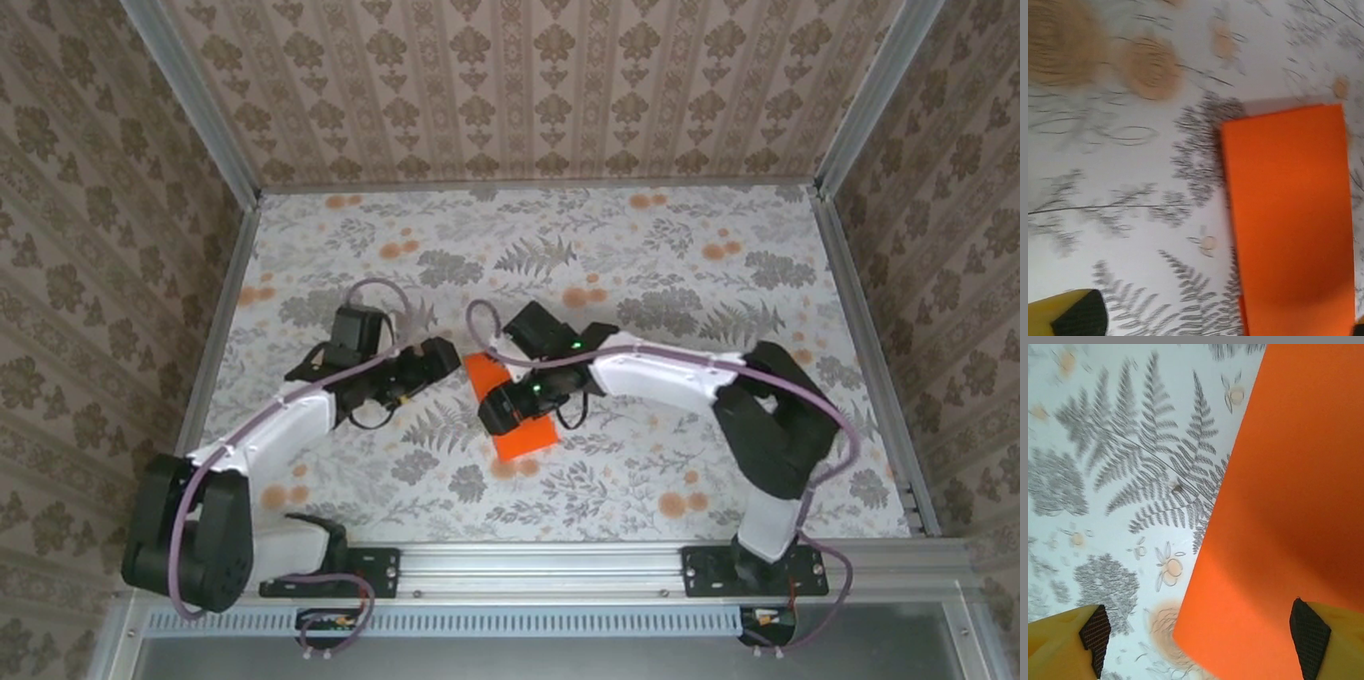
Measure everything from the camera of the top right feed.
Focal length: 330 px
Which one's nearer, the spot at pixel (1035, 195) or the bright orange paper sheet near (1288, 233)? the spot at pixel (1035, 195)
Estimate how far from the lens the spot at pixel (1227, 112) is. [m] 0.176 m
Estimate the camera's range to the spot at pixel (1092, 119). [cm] 14.1 cm
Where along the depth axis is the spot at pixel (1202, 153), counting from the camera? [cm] 16.9 cm
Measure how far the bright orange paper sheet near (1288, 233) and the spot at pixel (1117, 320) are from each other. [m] 0.104 m
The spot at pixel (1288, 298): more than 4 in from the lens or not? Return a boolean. true
